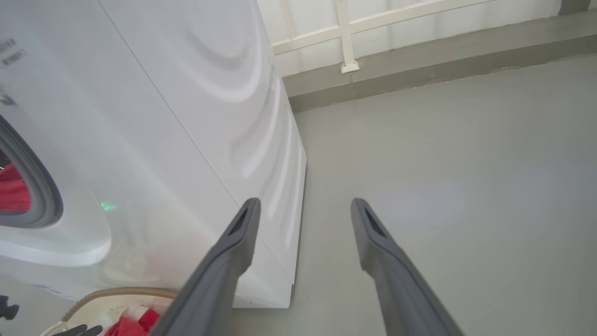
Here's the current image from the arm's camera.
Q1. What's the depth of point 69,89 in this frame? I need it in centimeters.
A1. Around 13.8 cm.

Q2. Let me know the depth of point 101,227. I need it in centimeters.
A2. Looks like 29.4 cm.

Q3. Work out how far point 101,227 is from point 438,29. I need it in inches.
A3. roughly 51.8 in

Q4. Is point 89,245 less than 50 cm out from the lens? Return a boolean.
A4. True

